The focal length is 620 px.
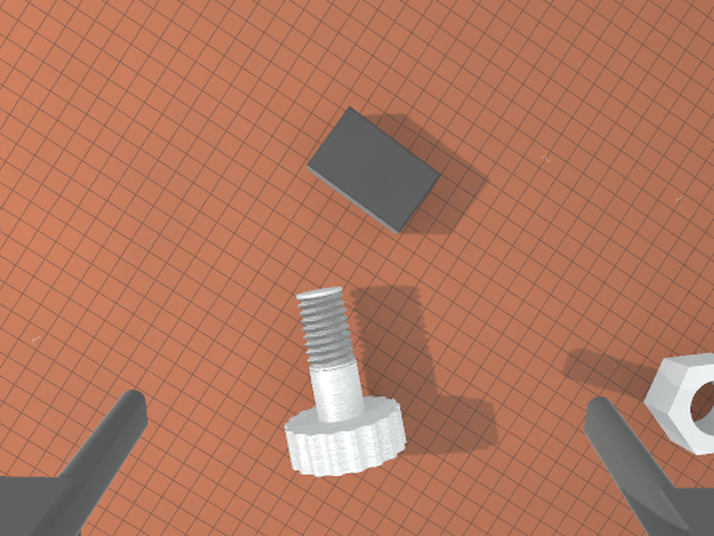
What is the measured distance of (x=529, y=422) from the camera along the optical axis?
283 mm

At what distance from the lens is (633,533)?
287 millimetres

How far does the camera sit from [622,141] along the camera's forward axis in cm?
27.9

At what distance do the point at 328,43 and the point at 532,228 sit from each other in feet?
0.400

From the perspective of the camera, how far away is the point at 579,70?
0.908ft

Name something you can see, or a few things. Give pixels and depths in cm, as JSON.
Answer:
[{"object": "bolt", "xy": [339, 399], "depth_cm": 24.4}, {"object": "block", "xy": [373, 170], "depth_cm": 25.3}, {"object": "nut", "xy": [677, 399], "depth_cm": 26.4}]

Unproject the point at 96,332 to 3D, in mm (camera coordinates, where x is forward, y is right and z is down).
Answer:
(271, -114, 28)

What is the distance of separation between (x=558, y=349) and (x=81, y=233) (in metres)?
0.218

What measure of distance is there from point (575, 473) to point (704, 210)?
135mm

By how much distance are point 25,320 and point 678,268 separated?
29.3 centimetres

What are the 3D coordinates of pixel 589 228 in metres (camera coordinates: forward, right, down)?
(0.280, 0.105, -0.018)

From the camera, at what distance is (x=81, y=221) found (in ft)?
0.881

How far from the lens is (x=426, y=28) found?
0.894ft

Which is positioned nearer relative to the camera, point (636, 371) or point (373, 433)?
point (373, 433)

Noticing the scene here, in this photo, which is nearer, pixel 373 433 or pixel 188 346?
pixel 373 433

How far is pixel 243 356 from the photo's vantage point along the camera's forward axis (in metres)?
0.275

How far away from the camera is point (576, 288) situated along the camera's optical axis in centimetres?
28.1
